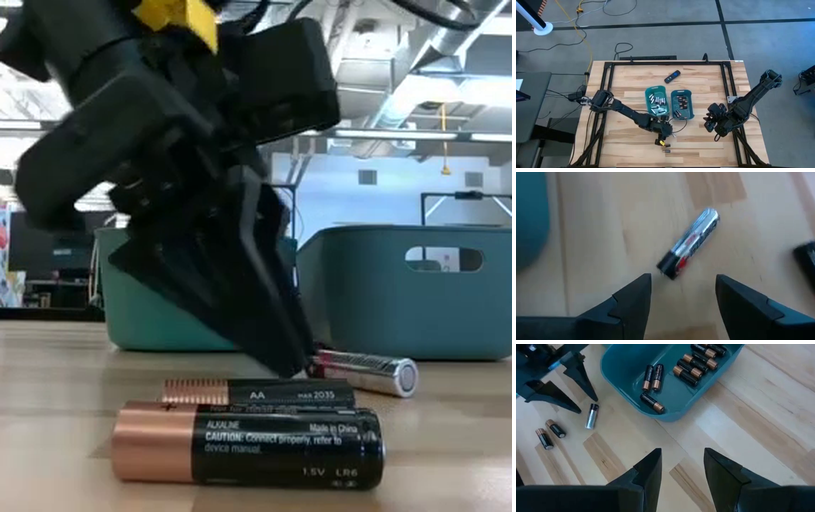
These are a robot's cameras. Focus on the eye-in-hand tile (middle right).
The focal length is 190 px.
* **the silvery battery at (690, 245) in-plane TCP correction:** right: 3 mm / up: 20 mm
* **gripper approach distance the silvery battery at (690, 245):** 12 mm
